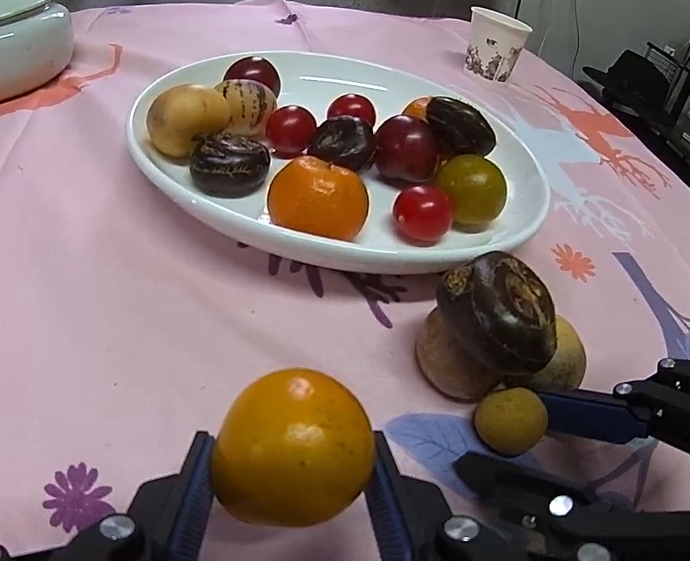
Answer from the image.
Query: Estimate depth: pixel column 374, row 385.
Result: 17.5 centimetres
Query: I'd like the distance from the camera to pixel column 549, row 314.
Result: 15.2 centimetres
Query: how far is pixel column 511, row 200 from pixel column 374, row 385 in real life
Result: 16.3 centimetres
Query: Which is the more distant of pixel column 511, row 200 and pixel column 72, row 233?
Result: pixel column 511, row 200
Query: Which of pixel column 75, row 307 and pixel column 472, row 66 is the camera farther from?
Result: pixel column 472, row 66
